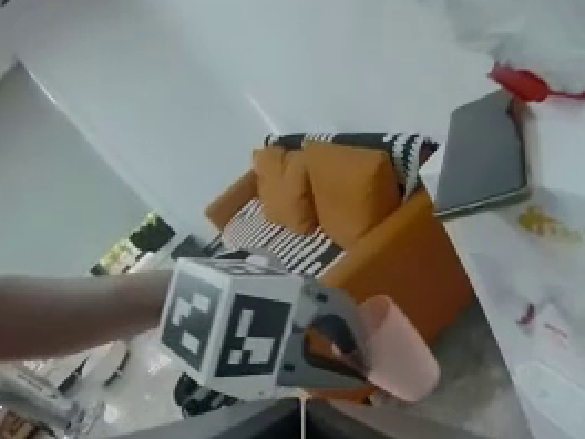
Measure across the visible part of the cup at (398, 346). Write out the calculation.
Real size: about 6.4 cm
Edge pixels: (363, 373), (418, 332)
Size in pixels = sqrt((418 - 363)^2 + (373 - 332)^2) = 69 px
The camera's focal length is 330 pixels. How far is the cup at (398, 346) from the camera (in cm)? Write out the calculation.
Depth = focal length * real size / size in pixels = 330 * 6.4 / 69 = 30.6 cm
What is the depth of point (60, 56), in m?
2.243
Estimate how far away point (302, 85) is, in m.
1.230
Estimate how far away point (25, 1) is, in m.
1.989
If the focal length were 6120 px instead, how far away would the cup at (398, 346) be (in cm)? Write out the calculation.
Depth = focal length * real size / size in pixels = 6120 * 6.4 / 69 = 567.7 cm
